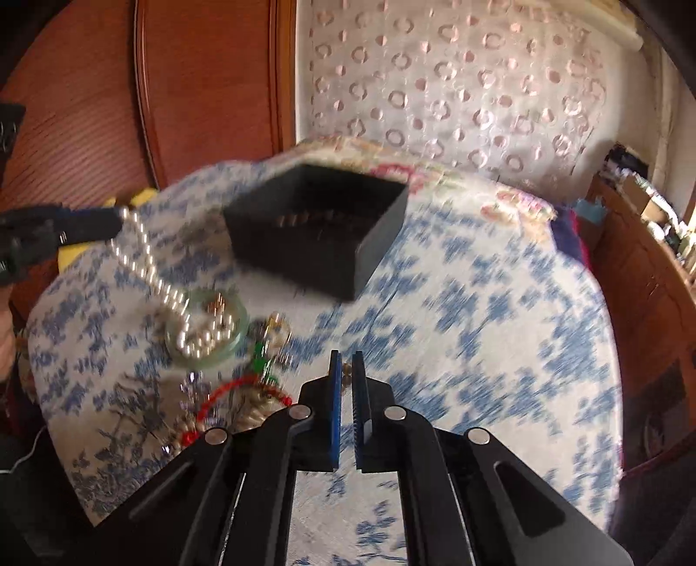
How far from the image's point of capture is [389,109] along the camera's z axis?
167.8cm

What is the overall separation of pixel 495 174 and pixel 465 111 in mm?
529

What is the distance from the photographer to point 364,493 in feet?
0.38

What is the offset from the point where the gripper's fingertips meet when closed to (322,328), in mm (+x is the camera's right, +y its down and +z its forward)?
(-18, -11, 65)

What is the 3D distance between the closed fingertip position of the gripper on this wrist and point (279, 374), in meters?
0.06

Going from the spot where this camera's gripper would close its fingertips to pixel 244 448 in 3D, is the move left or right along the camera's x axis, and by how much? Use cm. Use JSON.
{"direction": "left", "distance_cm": 3.2}

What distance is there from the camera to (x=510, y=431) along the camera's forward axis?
13.7 centimetres

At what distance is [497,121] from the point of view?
4.524ft

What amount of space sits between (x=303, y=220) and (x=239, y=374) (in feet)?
0.56

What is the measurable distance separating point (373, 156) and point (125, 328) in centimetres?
132.5

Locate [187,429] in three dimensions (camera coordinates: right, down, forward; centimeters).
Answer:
(-9.1, 7.7, 11.9)

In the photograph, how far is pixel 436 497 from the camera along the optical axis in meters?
0.05

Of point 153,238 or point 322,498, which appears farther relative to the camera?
point 153,238

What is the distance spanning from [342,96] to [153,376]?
2.28 meters

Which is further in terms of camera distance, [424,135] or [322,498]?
[424,135]

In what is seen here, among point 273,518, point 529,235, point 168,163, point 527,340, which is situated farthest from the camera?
point 529,235

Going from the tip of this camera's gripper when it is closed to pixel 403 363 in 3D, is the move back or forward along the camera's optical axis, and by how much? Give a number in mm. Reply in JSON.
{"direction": "forward", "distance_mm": 46}

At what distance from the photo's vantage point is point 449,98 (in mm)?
1433

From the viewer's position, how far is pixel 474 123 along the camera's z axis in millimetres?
1483

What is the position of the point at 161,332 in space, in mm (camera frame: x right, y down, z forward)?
(-153, 32, 182)

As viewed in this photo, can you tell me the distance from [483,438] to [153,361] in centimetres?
21.5

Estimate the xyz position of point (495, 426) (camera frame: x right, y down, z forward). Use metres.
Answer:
(0.098, 0.088, 0.141)

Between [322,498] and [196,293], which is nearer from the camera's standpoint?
[322,498]

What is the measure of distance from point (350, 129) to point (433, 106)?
72.0cm

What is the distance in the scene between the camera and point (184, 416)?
0.13m

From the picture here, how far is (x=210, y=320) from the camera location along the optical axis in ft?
0.63

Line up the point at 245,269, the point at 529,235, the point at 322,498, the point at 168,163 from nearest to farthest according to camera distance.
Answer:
the point at 322,498 → the point at 245,269 → the point at 168,163 → the point at 529,235
